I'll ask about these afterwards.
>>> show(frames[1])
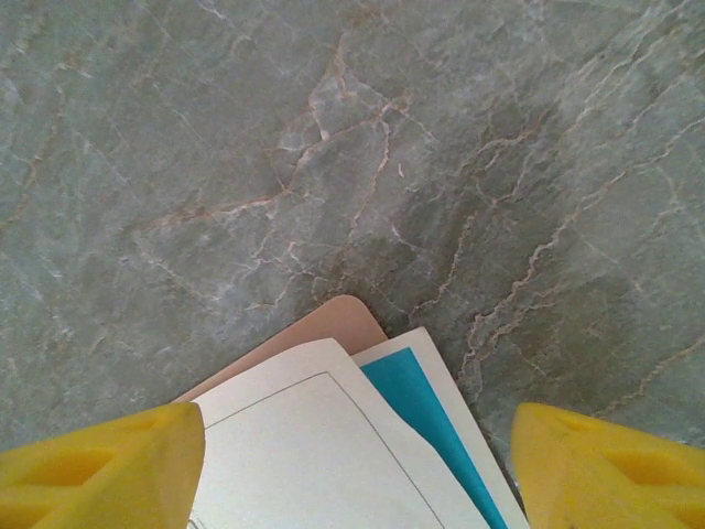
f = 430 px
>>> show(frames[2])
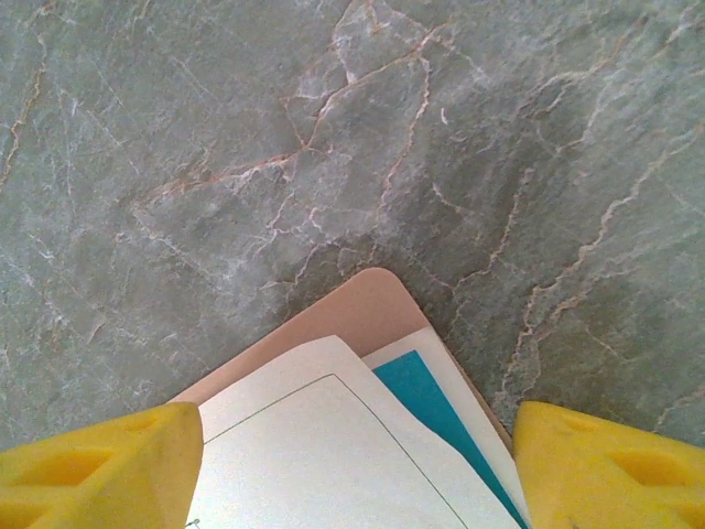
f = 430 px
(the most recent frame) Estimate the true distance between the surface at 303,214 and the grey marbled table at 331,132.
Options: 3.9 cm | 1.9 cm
1.9 cm
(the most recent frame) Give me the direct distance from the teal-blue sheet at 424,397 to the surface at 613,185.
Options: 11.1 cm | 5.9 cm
5.9 cm
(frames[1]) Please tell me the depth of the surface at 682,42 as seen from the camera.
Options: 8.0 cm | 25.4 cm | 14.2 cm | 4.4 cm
8.0 cm
